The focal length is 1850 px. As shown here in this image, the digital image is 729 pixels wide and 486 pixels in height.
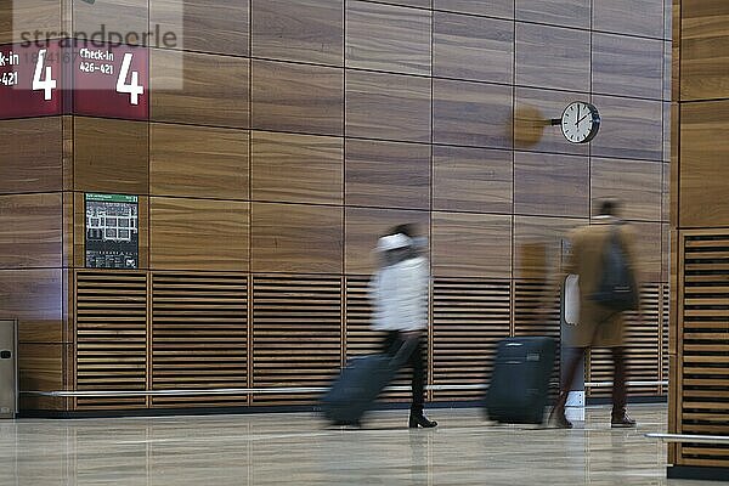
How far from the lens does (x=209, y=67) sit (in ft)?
57.8

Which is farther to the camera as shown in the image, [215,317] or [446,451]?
[215,317]

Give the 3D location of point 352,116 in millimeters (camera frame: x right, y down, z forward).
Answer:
(-117, -1285, 18688)

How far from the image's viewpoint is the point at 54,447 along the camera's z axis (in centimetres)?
1237

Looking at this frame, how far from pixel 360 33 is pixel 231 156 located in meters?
1.99

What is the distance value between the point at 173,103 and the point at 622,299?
208 inches

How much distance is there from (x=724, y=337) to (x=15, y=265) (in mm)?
9150

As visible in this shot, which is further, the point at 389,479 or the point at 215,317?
the point at 215,317

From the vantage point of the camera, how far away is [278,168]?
59.6ft

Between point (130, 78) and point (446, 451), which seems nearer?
point (446, 451)

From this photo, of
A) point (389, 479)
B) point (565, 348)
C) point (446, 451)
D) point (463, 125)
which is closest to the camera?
point (389, 479)

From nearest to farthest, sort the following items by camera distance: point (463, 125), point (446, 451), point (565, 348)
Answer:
1. point (446, 451)
2. point (565, 348)
3. point (463, 125)

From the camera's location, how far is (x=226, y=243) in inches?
702

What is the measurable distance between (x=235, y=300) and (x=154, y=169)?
159 centimetres

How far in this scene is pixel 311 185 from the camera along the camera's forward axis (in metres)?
18.4

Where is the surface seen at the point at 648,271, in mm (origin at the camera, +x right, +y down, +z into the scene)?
(3265, 329, 21250)

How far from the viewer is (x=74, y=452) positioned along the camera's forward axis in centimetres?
1175

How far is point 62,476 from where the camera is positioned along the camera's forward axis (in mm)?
9641

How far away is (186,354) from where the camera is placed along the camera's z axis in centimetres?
1772

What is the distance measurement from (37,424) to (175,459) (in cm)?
508

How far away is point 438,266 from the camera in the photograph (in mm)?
19484

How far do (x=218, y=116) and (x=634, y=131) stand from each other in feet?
18.2

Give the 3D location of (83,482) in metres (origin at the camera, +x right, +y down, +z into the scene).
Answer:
(-1.40, 1.19, 9.20)
